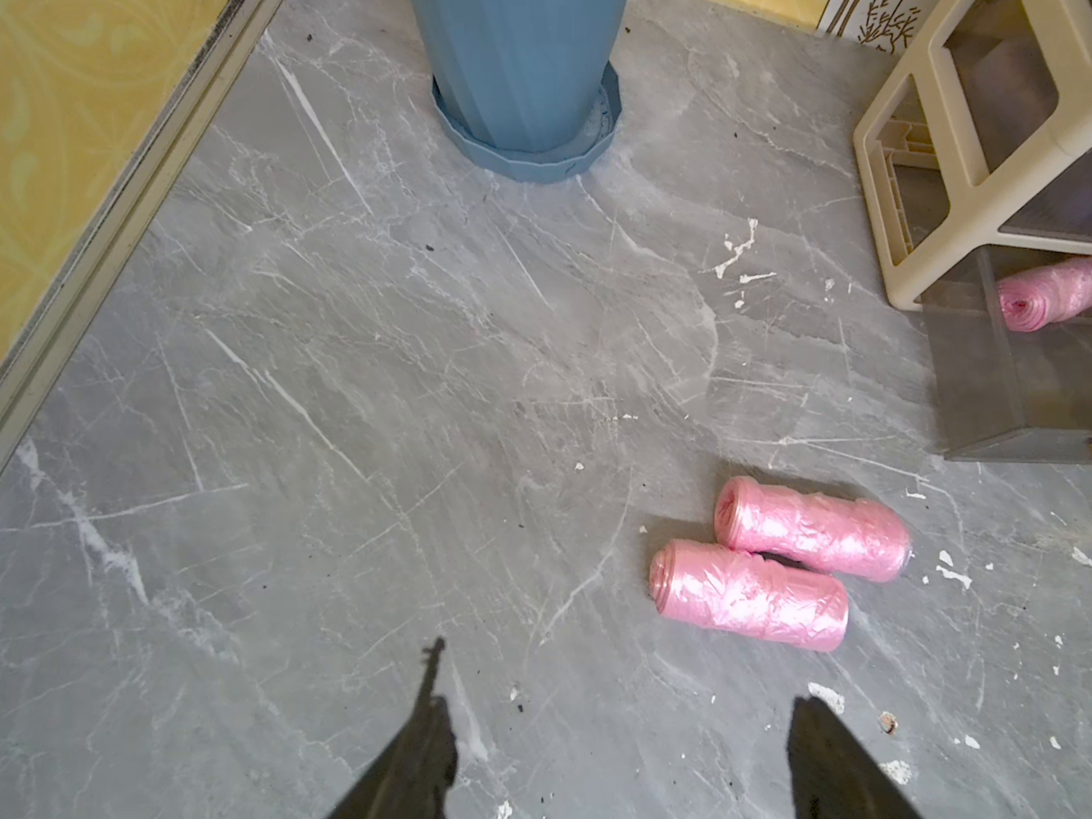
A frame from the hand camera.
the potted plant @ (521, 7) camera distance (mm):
273
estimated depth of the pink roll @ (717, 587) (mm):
276
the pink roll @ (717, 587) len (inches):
4
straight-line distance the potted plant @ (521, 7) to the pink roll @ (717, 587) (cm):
29
